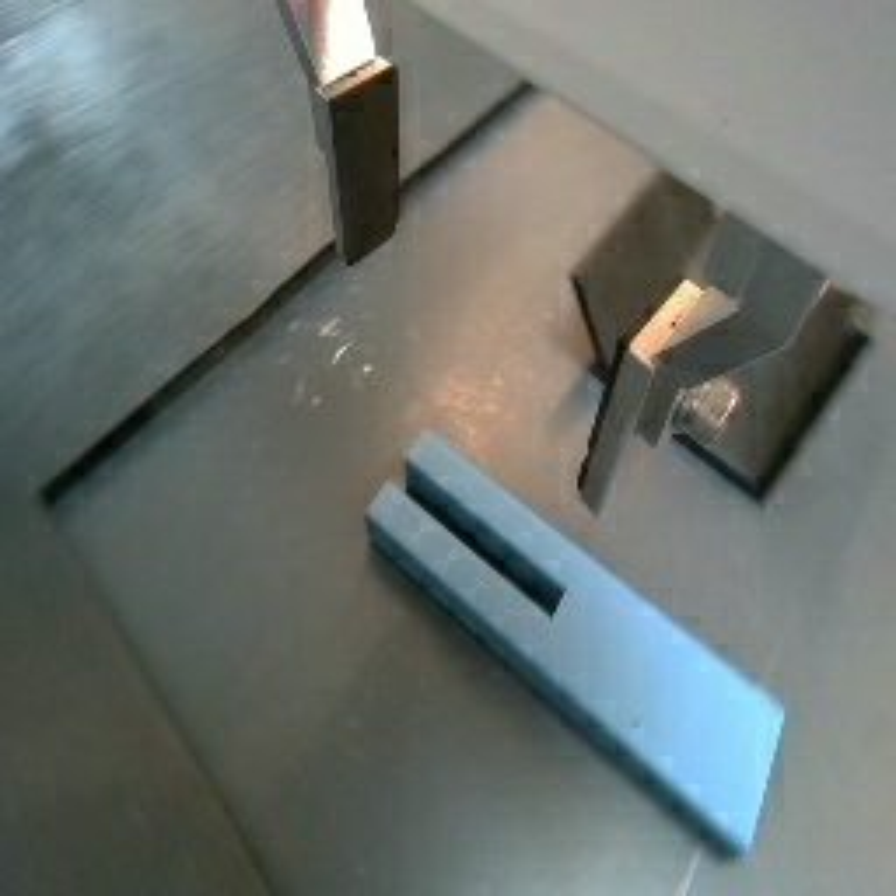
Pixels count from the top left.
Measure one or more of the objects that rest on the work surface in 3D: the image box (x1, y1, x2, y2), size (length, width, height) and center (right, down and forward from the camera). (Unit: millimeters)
blue slotted block: [368, 434, 784, 854], [147, 41, 16], [39, 48, 201] mm

